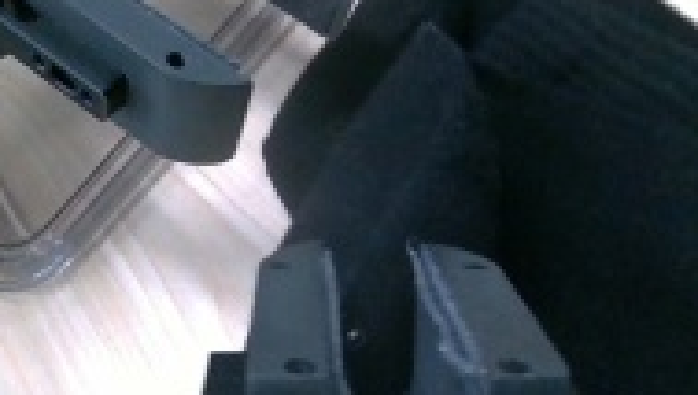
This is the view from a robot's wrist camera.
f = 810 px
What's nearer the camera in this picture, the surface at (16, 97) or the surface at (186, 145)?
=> surface at (186, 145)
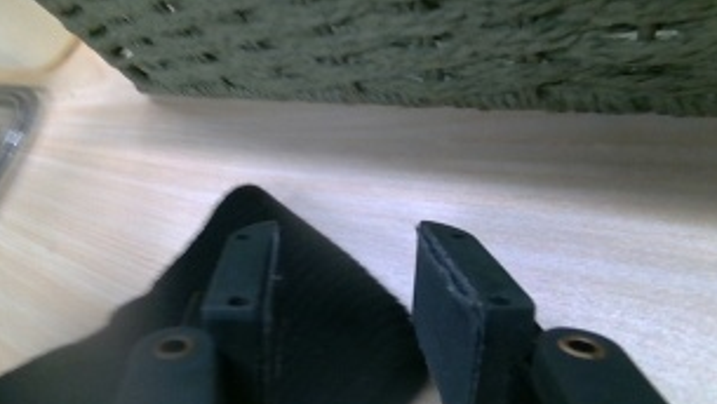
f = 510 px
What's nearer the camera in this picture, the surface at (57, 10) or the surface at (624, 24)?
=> surface at (624, 24)
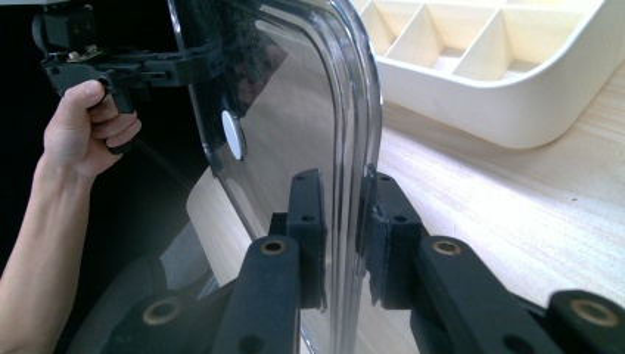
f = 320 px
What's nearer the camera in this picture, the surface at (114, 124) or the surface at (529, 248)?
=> surface at (529, 248)
